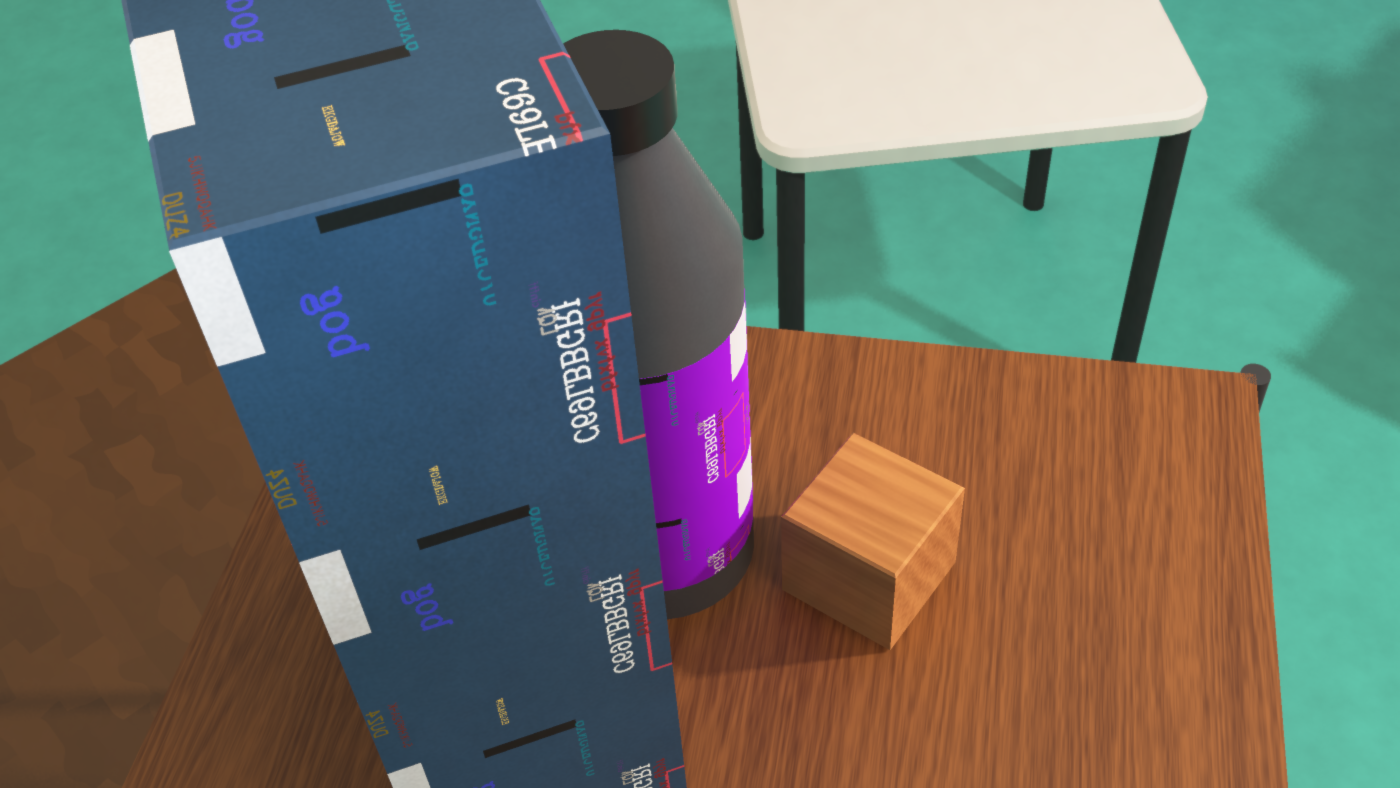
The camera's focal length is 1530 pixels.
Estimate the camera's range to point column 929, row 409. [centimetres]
51.1 cm
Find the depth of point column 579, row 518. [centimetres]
24.7 cm
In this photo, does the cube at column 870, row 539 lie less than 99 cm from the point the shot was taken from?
Yes
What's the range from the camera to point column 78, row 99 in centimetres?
233.3 cm
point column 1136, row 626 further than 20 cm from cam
Yes
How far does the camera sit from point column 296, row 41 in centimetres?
20.9 cm
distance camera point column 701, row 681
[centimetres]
44.6 cm
